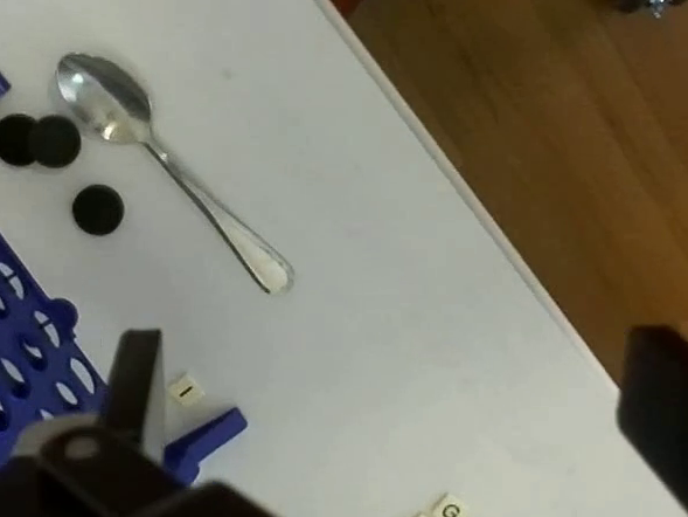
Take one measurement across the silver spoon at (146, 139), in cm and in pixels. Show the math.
True span ≈ 19.3 cm
Edge pixels: (64, 57), (291, 285)
Apparent span = √((291 - 64)² + (285 - 57)²) = 322 px
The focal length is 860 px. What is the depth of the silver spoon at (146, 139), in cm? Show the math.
Distance = focal length · true span / apparent span = 860 · 19.3 / 322 = 51.5 cm
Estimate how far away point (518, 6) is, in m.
1.04
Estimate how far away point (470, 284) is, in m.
0.53
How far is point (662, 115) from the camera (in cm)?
106.3
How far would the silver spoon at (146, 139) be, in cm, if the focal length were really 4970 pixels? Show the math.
Distance = focal length · true span / apparent span = 4970 · 19.3 / 322 = 297.9 cm
